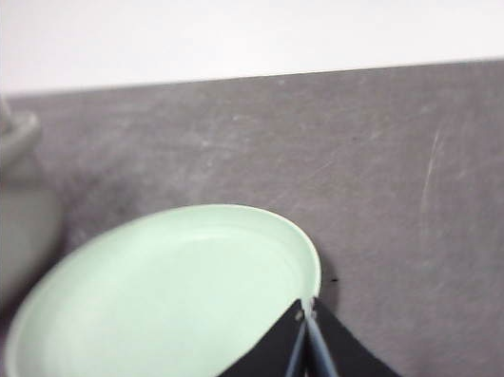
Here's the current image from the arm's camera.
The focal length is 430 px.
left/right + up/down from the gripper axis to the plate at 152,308 4.3 inches to the left / 3.6 inches down
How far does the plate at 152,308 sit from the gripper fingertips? 8.1 inches
